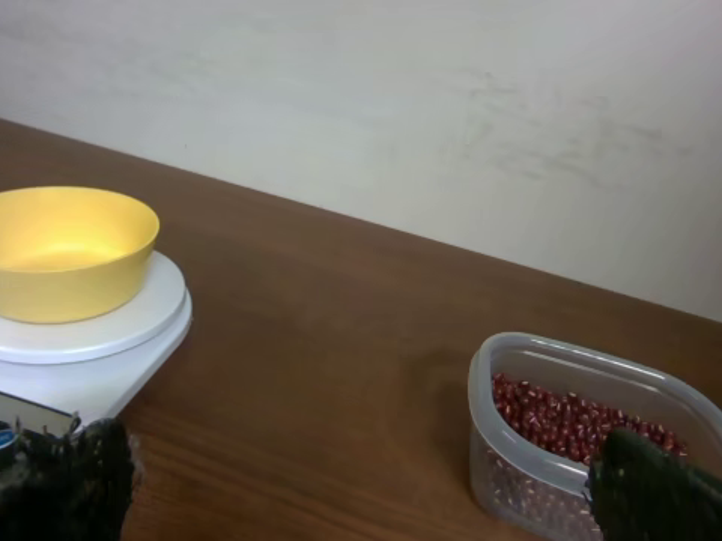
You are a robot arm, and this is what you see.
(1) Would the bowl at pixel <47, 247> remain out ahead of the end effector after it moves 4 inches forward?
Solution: yes
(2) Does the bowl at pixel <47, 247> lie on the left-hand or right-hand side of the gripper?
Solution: left
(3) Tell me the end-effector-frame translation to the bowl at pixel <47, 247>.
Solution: 9.2 inches left, 2.3 inches down, 9.9 inches forward
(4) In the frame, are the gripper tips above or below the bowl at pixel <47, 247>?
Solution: below
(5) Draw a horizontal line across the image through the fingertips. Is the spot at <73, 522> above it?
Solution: no
